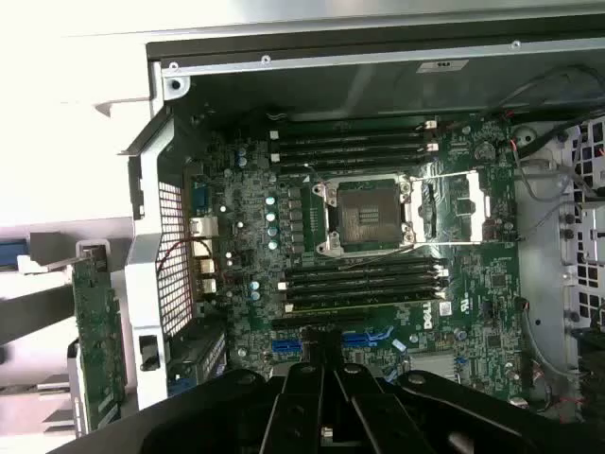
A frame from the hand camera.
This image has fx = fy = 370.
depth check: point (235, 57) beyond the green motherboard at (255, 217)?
No
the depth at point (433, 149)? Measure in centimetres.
Around 33.8 centimetres.
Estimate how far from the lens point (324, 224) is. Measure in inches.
Depth: 13.6 inches.
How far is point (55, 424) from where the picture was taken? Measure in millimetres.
Its depth is about 342 millimetres.
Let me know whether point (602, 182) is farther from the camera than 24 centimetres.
Yes
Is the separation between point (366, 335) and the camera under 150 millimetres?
No
